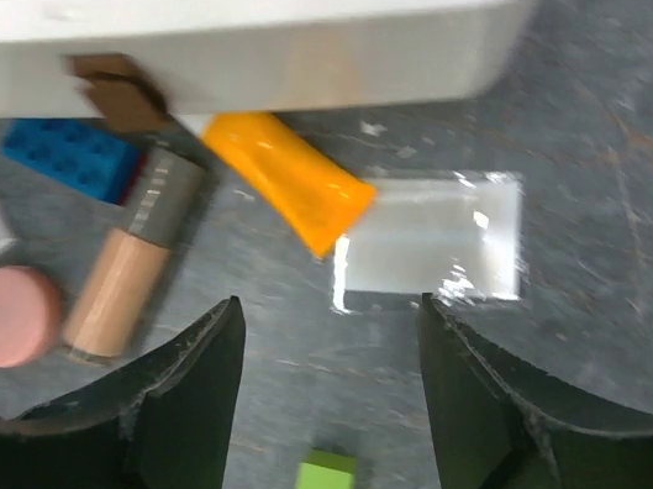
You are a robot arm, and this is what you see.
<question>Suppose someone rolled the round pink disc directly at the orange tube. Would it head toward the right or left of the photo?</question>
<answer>Right</answer>
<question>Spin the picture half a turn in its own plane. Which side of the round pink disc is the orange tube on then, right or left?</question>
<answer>Left</answer>
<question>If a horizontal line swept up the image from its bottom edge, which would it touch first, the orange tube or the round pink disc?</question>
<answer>The round pink disc</answer>
